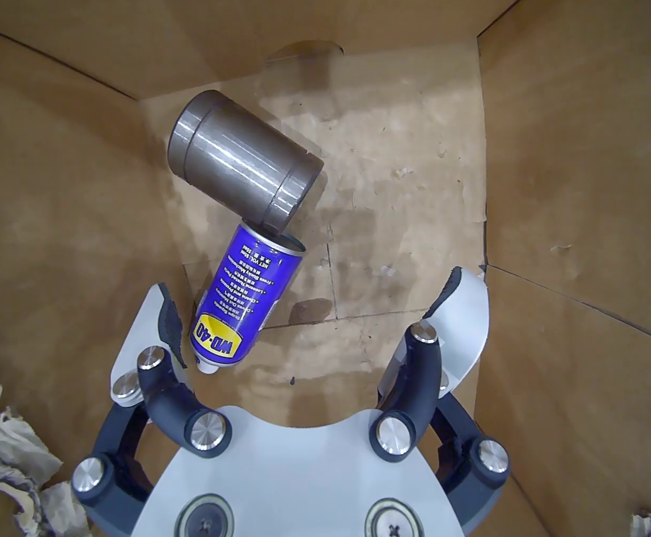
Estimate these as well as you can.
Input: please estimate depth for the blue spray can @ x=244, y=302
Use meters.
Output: 0.142
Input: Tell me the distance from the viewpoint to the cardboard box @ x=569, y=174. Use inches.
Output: 4.6
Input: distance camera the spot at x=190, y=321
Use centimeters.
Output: 18.4
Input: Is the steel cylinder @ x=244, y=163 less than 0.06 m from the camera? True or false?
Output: false
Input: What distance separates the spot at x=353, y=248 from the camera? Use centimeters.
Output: 18.4
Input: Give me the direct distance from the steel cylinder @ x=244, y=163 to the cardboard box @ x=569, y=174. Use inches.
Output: 6.1
